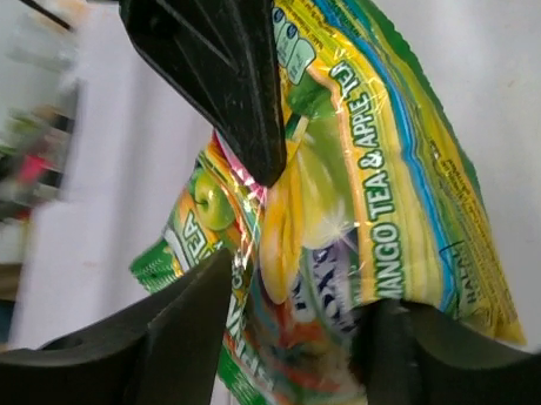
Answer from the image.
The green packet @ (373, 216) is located 0.051 m from the end effector's fingertips.
